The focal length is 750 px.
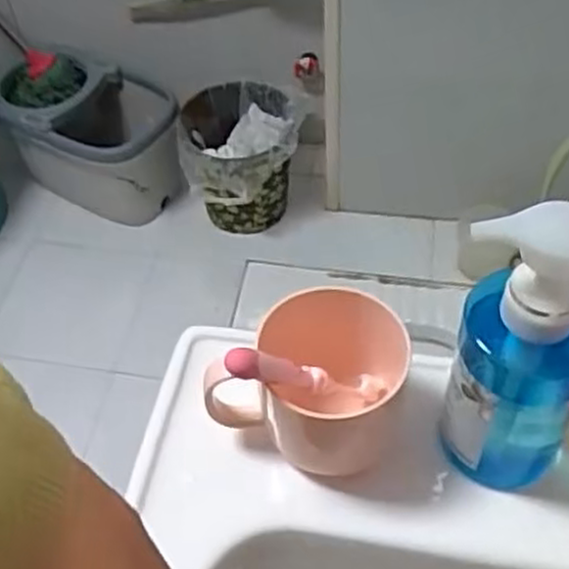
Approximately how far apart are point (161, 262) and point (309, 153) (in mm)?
483

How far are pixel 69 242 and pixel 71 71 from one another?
1.481 feet

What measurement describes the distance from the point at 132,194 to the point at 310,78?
20.34 inches

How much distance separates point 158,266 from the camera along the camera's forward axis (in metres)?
1.965

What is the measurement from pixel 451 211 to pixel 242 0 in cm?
69.2

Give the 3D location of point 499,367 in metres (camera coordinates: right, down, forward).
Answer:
(0.112, 0.043, 0.393)

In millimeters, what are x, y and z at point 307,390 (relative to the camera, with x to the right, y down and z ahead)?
(13, 59, 424)

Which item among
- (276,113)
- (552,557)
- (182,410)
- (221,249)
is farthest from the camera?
(221,249)

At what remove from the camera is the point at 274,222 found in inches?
72.98

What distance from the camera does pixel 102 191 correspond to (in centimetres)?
182.6

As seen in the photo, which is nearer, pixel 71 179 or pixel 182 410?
pixel 182 410

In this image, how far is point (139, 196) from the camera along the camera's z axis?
179.4 centimetres

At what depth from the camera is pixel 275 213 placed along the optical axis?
1.811 metres

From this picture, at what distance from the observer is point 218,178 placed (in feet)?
5.430

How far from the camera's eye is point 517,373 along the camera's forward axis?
0.391 m

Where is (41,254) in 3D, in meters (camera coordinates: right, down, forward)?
(-0.648, -0.081, 1.986)

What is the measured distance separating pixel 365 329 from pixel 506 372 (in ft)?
2.241

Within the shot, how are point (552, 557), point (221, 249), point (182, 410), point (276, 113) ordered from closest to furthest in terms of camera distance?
point (552, 557) → point (182, 410) → point (276, 113) → point (221, 249)

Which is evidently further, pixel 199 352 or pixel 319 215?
pixel 319 215

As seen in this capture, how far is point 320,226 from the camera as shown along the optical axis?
6.080 feet

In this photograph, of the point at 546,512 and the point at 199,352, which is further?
the point at 199,352

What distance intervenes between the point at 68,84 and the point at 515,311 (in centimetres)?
171.2

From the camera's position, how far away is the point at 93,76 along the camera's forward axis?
2024mm
